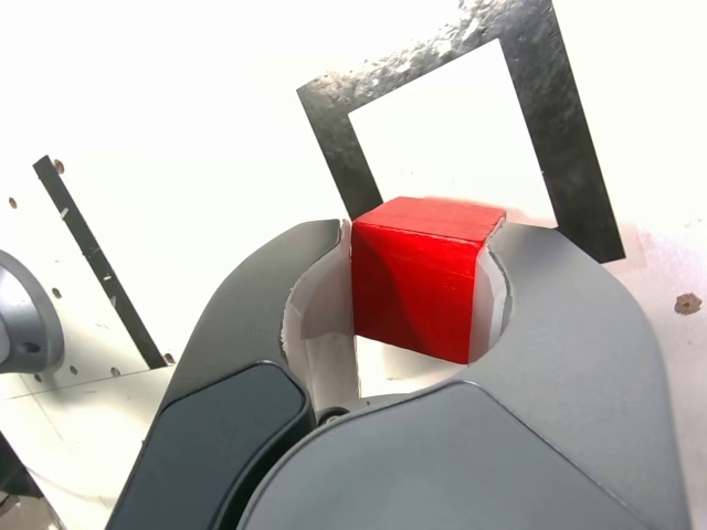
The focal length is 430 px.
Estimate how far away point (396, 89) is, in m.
0.165
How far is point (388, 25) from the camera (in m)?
0.158
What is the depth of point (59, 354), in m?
0.330
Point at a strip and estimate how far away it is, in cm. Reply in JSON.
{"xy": [94, 260], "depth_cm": 27.6}
